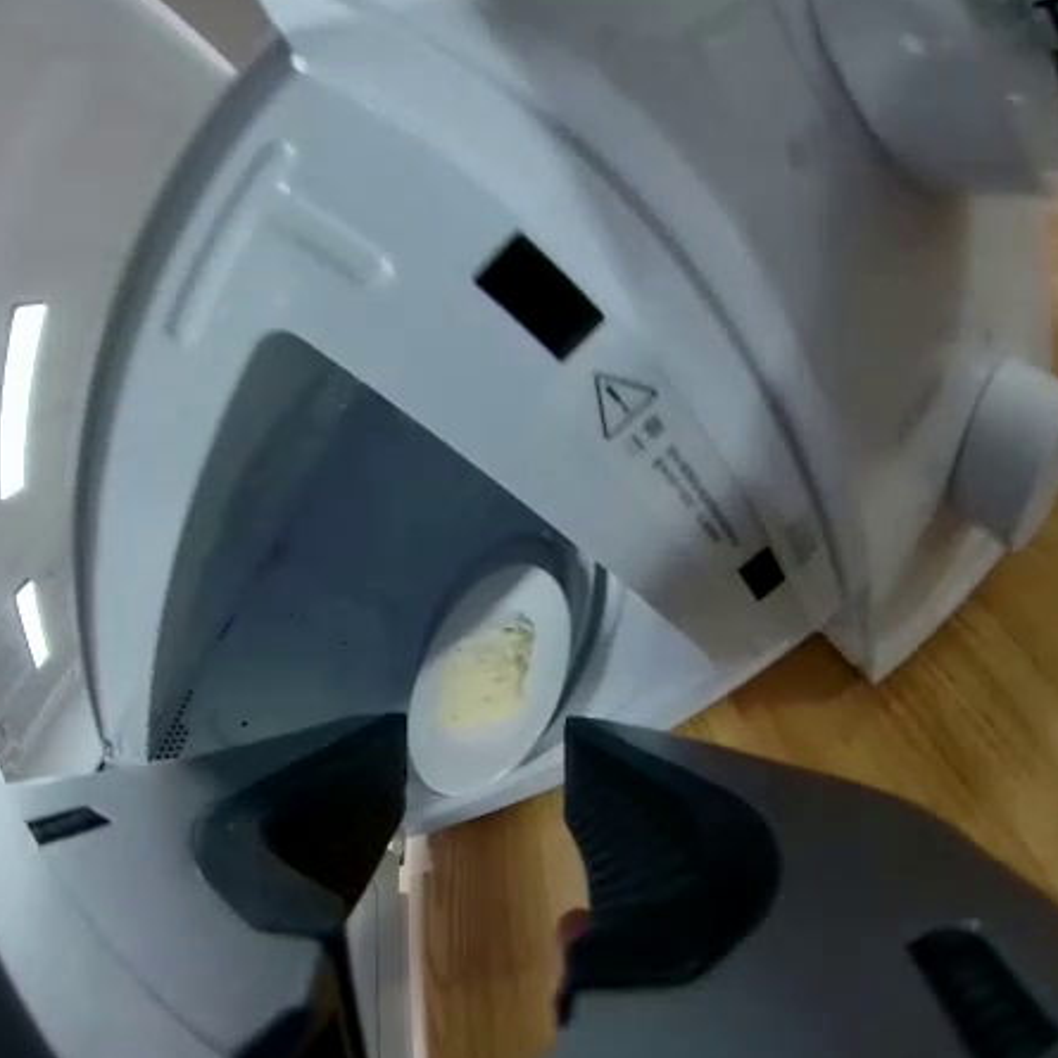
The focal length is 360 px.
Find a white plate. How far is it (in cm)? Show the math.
Pixel: (462, 709)
Opposite edges: (453, 794), (530, 564)
Span in pixels = sqrt((530 - 453)^2 + (794 - 564)^2) = 243 px
True span: about 15.7 cm
Distance from the camera = focal length * true span / span in pixels = 360 * 15.7 / 243 = 23.3 cm
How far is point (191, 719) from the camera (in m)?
0.200
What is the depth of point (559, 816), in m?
0.187
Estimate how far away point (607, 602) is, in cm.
18.8
